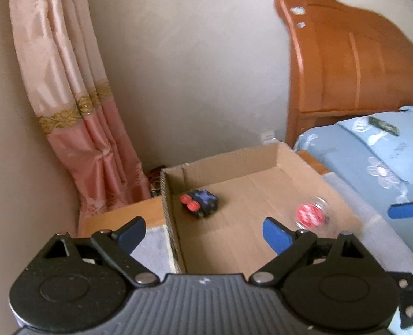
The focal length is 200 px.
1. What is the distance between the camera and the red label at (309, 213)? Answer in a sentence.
The depth of the red label at (309, 213) is 260 mm.
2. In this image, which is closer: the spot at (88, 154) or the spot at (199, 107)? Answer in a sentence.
In this photo, of the spot at (88, 154) and the spot at (199, 107), the one closer to the camera is the spot at (88, 154).
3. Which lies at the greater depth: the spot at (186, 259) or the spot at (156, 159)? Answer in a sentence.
Checking the spot at (186, 259) against the spot at (156, 159), the farther from the camera turns out to be the spot at (156, 159).
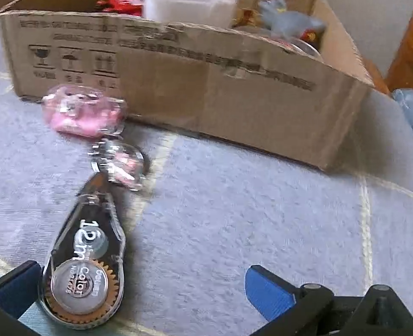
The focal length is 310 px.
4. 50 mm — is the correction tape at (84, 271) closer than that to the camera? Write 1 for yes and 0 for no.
0
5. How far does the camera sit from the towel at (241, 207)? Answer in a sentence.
The distance from the camera to the towel at (241, 207) is 187 mm.
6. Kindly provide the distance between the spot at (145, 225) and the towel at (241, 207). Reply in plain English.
Straight-line distance, the spot at (145, 225) to the towel at (241, 207): 58 mm.
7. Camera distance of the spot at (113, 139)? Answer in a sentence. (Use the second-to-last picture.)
The z-distance from the camera to the spot at (113, 139) is 582 mm.
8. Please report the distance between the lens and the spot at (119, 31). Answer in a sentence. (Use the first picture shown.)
The distance between the lens and the spot at (119, 31) is 581 mm.
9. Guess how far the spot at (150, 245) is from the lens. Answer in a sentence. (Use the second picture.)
The distance from the camera to the spot at (150, 245) is 159 mm.
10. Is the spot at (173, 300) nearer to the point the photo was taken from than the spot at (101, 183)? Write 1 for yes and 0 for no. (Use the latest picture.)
1
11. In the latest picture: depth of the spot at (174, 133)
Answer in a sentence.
Seen from the camera, the spot at (174, 133) lies at a depth of 218 mm.
